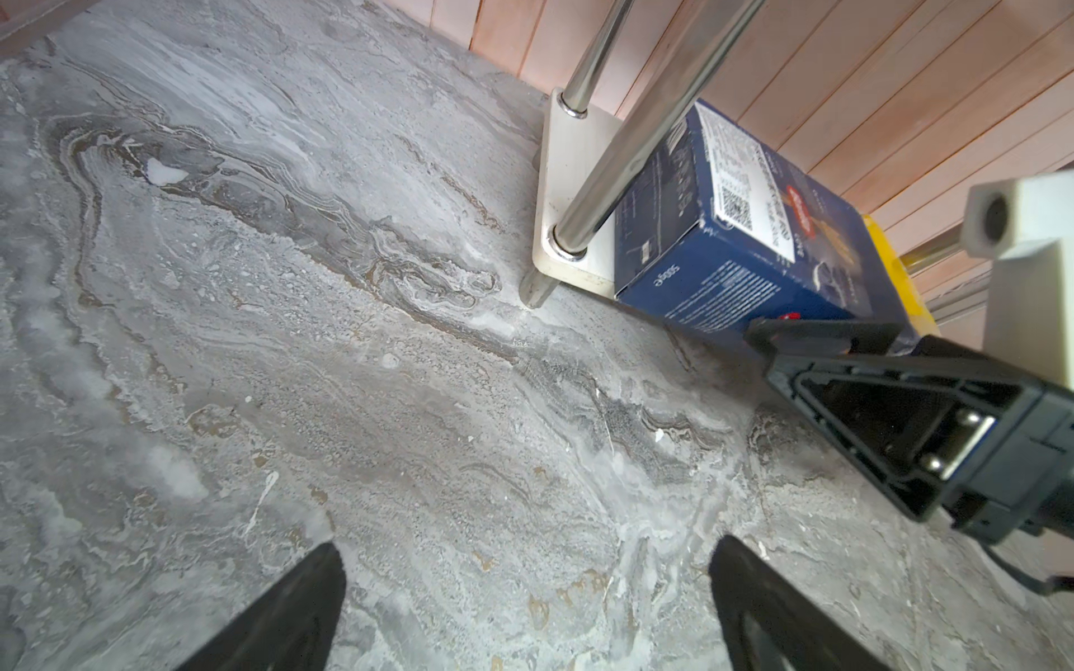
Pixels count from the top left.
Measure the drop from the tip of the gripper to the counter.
13.5 centimeters
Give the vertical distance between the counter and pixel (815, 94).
12.5 centimeters
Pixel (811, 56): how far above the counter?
14.8 centimeters
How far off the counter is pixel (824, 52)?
15.6 centimeters
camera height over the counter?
23.5 centimeters
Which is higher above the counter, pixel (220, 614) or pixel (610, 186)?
Pixel (610, 186)
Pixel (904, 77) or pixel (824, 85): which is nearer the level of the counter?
Pixel (824, 85)
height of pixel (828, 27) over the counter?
17.1 centimeters
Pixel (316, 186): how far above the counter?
0.0 centimeters
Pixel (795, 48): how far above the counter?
14.5 centimeters
